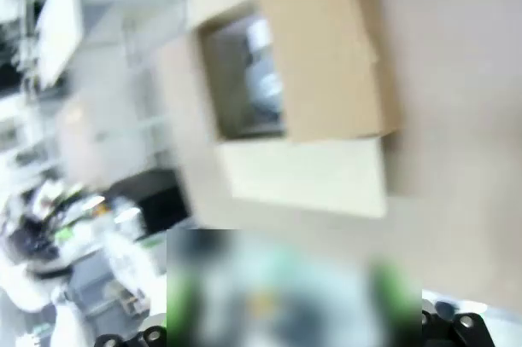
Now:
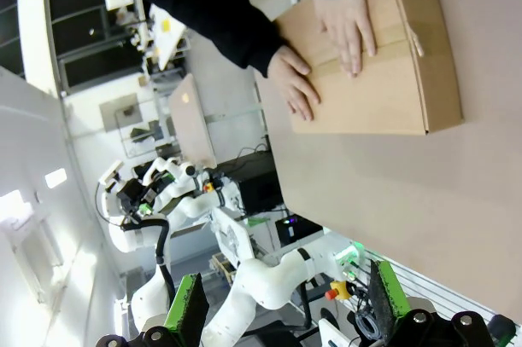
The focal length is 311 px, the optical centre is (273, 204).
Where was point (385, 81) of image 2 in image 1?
[337, 85]
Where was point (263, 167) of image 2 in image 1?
[161, 184]
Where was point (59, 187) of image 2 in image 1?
out of view
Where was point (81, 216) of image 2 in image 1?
out of view
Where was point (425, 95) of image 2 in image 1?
[379, 98]
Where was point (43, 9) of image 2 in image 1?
out of view
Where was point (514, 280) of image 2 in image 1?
[459, 263]
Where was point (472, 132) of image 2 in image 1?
[412, 133]
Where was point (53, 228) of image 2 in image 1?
out of view
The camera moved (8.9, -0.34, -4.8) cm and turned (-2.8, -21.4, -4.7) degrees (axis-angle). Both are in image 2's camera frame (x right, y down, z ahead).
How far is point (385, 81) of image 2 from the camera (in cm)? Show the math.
Match in image 1: (337, 85)
Lens distortion: too large to triangulate
Depth ≈ 38.1 cm
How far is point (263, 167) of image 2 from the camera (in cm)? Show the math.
Match in image 1: (161, 184)
Lens distortion: too large to triangulate
Depth ≈ 214.6 cm
